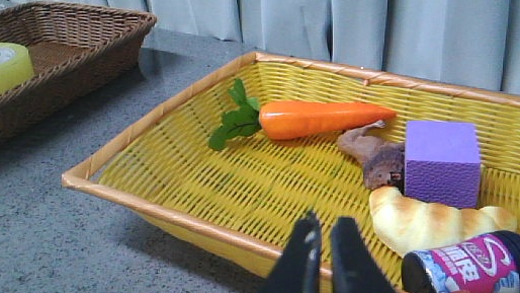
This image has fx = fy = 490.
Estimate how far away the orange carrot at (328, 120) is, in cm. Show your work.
Actual size ~ 12.3 cm
Endpoints: (259, 120), (378, 120)
Apparent size = 378 - 259 = 119 px
Depth = focal length * actual size / apparent size = 490 * 12.3 / 119 = 50.6 cm
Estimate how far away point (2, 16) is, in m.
0.717
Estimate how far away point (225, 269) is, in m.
0.383
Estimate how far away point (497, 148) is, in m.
0.486
